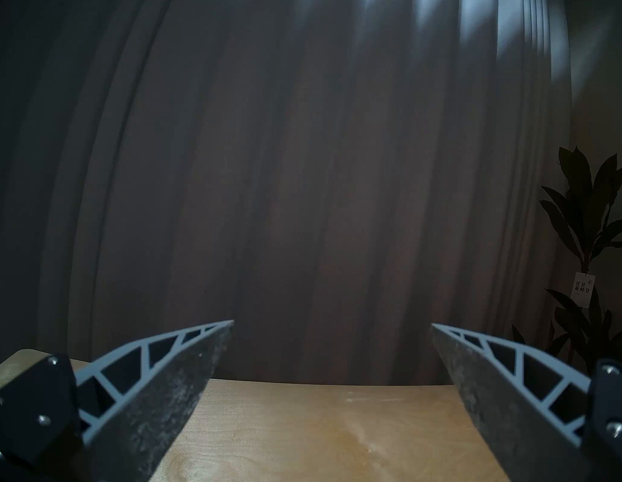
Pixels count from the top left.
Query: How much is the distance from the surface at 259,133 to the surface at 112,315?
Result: 718 millimetres
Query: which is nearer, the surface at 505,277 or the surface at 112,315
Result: The surface at 112,315
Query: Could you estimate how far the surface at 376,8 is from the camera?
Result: 1019 millimetres
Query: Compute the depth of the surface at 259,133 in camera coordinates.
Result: 940 millimetres
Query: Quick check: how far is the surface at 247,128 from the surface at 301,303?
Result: 609 millimetres
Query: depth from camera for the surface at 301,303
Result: 1018 millimetres
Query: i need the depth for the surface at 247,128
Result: 920 millimetres
